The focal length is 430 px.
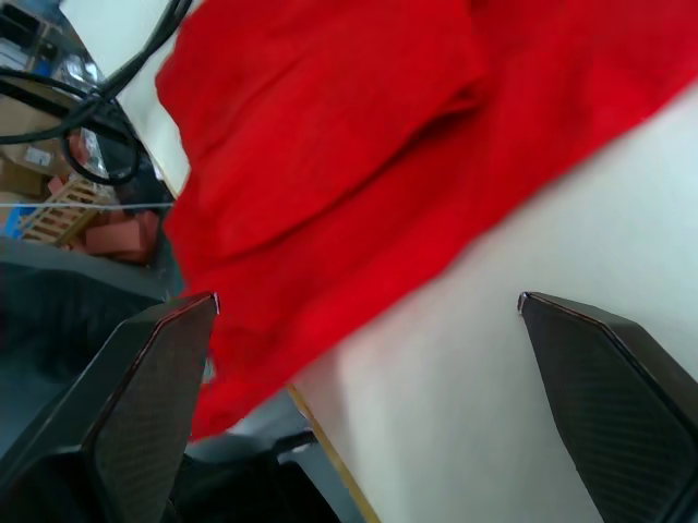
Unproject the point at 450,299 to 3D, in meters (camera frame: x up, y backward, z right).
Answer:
(-0.011, -0.114, 0.027)

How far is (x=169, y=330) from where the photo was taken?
74 mm

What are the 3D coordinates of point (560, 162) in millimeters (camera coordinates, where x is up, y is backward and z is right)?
(23, -100, 50)

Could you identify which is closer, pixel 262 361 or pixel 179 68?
pixel 262 361

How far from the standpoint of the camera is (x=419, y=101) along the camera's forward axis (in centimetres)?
11.4

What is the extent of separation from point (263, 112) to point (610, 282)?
11.4 centimetres

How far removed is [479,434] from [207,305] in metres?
0.071

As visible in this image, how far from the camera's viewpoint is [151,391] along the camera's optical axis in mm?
66

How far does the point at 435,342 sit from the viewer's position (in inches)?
4.53

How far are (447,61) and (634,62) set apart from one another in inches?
1.66

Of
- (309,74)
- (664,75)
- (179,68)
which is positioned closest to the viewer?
(664,75)

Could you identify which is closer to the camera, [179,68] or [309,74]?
[309,74]

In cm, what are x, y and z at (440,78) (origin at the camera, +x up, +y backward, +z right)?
(4.7, -11.1, 2.4)

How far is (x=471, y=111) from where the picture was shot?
112 mm

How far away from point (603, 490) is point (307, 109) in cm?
12.2

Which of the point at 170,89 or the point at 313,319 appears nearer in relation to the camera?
the point at 313,319

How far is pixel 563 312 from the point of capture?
8.3 centimetres

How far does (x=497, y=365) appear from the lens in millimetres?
102

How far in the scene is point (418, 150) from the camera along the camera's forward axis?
121 mm

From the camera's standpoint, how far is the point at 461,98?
0.110 metres

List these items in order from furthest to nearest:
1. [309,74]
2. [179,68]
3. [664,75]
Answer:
[179,68] > [309,74] > [664,75]
